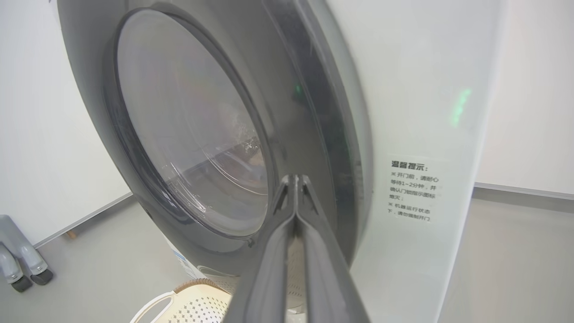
the point at <450, 300> camera distance = 48.0 cm
pixel of the washing machine = <417, 80>
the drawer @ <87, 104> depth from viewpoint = no drawer in view
